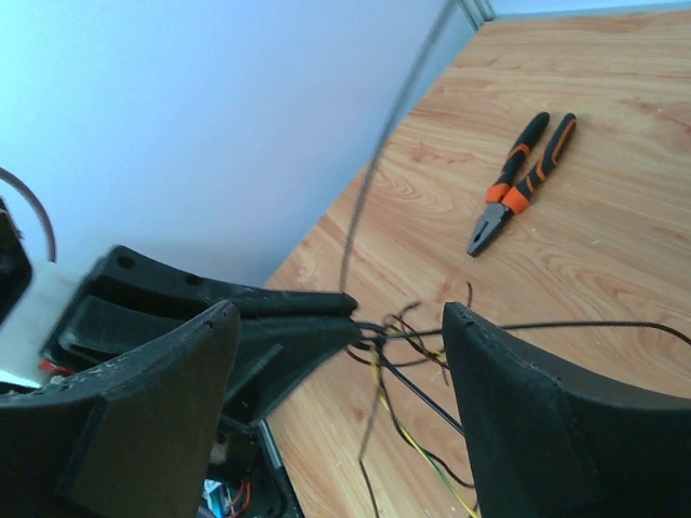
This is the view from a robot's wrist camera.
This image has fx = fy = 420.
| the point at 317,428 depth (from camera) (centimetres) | 50.1 |
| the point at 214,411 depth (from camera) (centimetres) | 12.2 |
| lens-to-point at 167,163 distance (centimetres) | 64.2 |
